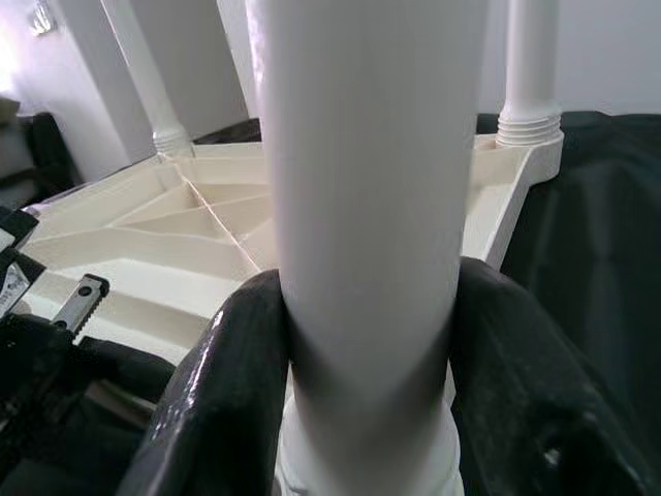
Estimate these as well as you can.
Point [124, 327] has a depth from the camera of 25.8 centimetres.
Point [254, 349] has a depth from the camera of 6.5 centimetres.
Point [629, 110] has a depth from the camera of 45.2 centimetres.
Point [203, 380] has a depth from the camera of 6.0 centimetres.
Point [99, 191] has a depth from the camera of 48.8 centimetres.
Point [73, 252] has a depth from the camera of 36.2 centimetres.
